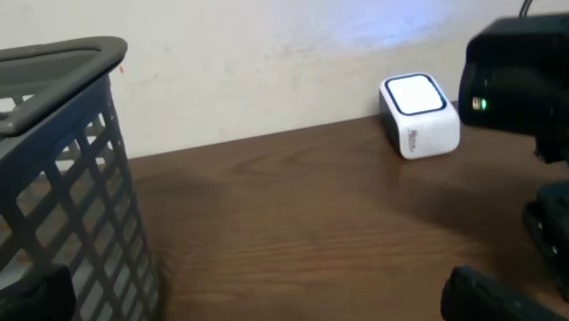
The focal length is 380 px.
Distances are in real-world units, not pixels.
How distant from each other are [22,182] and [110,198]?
0.312ft

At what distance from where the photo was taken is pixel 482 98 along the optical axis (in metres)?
0.236

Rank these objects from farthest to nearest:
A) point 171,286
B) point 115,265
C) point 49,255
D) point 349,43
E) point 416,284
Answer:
1. point 349,43
2. point 171,286
3. point 416,284
4. point 115,265
5. point 49,255

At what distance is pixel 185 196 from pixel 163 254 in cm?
11.9

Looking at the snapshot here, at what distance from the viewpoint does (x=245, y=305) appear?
1.301ft

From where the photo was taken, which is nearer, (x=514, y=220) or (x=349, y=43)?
(x=514, y=220)

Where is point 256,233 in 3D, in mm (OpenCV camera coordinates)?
(-36, 93, 484)

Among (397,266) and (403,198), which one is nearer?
(397,266)

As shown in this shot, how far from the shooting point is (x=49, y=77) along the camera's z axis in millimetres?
299

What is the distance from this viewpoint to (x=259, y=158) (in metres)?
0.636

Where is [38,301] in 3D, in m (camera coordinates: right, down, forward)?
(-0.052, 0.030, 0.076)

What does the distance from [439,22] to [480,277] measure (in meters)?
0.636

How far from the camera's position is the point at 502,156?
0.554 m

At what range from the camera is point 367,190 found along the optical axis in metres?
0.530

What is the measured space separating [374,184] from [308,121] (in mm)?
208

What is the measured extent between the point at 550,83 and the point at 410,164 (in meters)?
0.358

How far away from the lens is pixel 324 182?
21.93 inches

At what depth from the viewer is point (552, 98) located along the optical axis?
21.4 cm

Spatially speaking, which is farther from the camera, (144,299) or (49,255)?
(144,299)

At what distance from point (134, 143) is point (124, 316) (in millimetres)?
444

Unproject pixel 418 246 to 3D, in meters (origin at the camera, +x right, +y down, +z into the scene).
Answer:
(0.148, 0.096, 0.436)

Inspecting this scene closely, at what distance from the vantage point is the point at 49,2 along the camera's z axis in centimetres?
54.9

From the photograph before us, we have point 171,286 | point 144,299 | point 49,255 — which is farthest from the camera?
point 171,286
